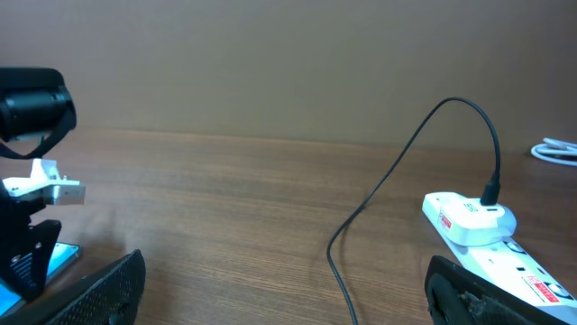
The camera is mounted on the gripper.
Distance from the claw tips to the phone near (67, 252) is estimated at 369 mm.
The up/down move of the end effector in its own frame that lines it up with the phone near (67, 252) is 171 mm down.
